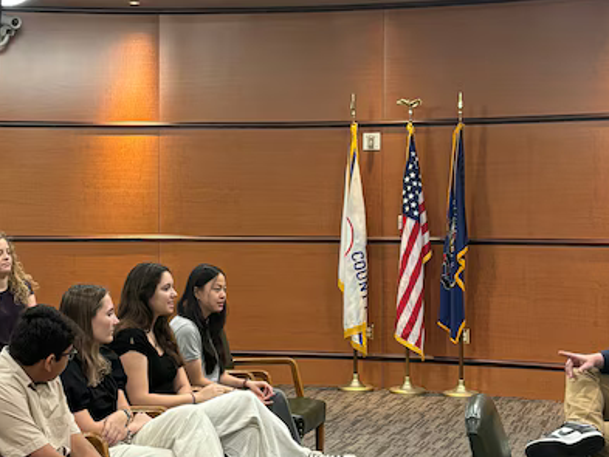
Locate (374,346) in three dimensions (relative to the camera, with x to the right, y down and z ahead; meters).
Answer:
(0.57, 0.96, 9.39)

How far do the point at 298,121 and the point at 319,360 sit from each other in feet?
6.47

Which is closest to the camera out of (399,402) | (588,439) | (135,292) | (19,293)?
(588,439)

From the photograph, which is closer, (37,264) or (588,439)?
(588,439)

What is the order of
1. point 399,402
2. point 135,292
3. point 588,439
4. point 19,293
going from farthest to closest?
1. point 399,402
2. point 19,293
3. point 135,292
4. point 588,439

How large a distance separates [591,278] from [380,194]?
5.86 ft

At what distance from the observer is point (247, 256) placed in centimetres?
950

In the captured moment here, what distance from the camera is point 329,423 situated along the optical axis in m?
7.86

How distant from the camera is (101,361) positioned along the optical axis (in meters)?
4.69

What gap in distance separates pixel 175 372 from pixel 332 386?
4322 millimetres

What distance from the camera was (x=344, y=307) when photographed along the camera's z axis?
917 centimetres

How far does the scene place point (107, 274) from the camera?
31.0ft

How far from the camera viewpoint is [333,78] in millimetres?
9355

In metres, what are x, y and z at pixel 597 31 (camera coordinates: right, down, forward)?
(2.20, -1.48, 8.61)

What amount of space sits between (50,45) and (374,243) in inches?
124

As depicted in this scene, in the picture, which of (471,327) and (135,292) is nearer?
(135,292)

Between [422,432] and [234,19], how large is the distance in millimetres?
3819

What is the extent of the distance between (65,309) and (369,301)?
5154mm

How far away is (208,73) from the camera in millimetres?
9451

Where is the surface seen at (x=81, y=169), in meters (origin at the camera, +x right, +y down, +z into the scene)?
(-1.85, -0.49, 9.39)

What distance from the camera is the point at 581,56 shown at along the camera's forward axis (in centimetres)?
868

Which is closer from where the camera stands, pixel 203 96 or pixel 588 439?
pixel 588 439

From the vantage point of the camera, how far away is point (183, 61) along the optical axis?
9.46m
